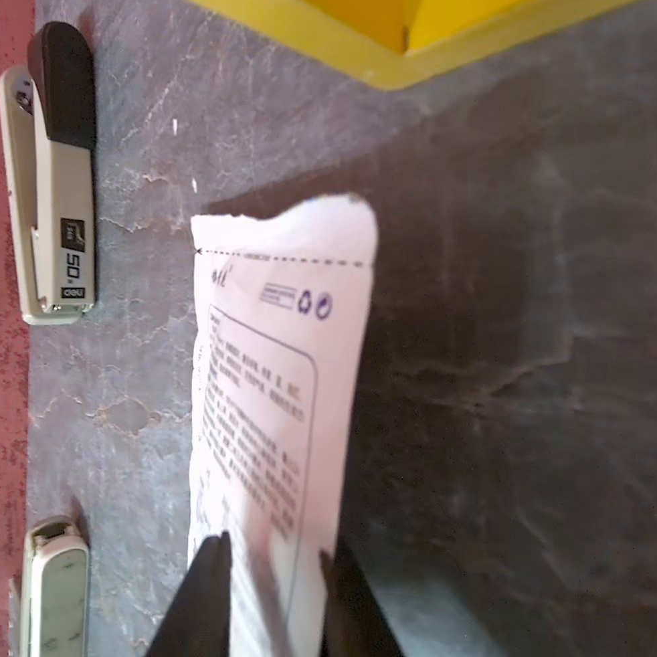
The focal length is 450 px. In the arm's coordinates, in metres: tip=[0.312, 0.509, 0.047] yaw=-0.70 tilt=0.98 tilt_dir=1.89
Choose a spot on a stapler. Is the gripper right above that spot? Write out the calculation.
Stapler: pixel (49, 89)
Where the gripper would land: (268, 562)
Offset right in the picture ≈ -0.186 m
Offset up in the picture ≈ 0.156 m
Picture right, in the arm's axes = (cos(yaw), sin(yaw)) = (cos(-0.70), sin(-0.70)) = (0.765, -0.644)
Picture up, in the arm's axes = (-sin(yaw), cos(yaw)) = (0.644, 0.765)
Move = offset right * picture right + offset up * picture up = -0.186 * (0.765, -0.644) + 0.156 * (0.644, 0.765) = (-0.042, 0.239) m
Target = tip + move = (0.312, 0.509) + (-0.042, 0.239) = (0.270, 0.748) m
Length of the move = sqrt((-0.042)^2 + 0.239^2) = 0.243 m
Lined up (within 0.02 m)? 0.243 >= 0.02, so no
